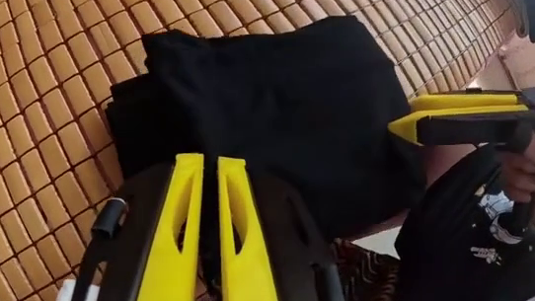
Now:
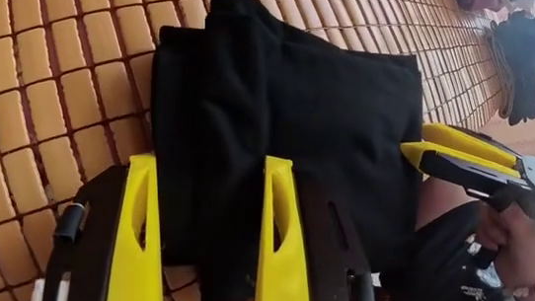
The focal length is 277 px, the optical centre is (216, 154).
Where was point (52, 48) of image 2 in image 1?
[30, 127]
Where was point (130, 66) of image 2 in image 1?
[81, 123]
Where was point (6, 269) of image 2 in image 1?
[32, 280]
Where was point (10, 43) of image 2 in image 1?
[3, 131]
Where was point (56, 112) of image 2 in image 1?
[41, 170]
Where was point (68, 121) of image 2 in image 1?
[49, 172]
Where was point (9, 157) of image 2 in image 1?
[21, 206]
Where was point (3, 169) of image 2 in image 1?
[19, 214]
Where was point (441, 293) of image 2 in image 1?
[450, 257]
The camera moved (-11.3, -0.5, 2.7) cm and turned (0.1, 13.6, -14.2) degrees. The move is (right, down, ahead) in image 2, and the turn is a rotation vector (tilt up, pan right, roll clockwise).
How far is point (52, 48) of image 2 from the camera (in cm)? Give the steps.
Match in image 1: (30, 127)
Lens distortion: too large to triangulate
Estimated depth ≈ 16.7 cm
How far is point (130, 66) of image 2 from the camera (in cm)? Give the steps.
Match in image 1: (81, 123)
Lens distortion: too large to triangulate
Estimated depth ≈ 18.5 cm
